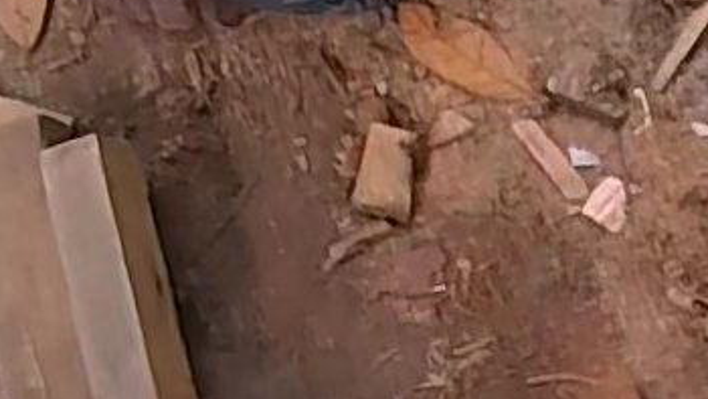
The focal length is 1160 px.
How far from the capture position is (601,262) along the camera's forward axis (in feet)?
2.38

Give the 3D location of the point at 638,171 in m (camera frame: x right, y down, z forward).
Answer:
(0.183, -0.018, 0.737)

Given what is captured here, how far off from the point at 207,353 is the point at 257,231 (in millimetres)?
82

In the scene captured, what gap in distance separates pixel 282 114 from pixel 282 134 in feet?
0.05

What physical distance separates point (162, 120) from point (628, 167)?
30.6cm

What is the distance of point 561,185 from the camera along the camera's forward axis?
0.75 metres

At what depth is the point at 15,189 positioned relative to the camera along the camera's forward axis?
708 mm

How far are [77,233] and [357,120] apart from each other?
0.20 meters

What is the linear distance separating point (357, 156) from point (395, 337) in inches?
4.73

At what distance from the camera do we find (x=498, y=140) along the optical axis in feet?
2.50

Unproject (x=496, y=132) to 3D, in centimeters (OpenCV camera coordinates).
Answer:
(9.4, -4.4, 76.2)

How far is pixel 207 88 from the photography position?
2.562ft

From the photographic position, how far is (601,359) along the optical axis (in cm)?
71.0

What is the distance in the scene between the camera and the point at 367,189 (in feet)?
2.45

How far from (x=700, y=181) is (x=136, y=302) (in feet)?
1.16

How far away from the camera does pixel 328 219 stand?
0.75 m

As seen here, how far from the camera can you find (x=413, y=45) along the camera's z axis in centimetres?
78.4

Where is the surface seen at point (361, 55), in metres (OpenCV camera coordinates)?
(0.005, -0.097, 0.782)
